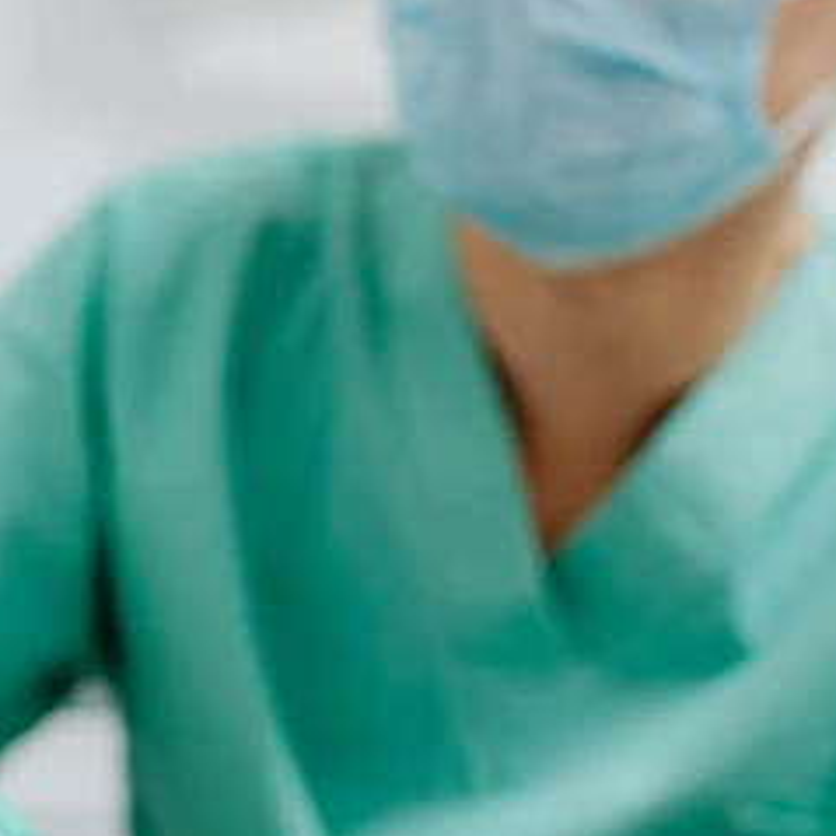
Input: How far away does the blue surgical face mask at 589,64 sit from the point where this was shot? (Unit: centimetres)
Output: 117.5 centimetres
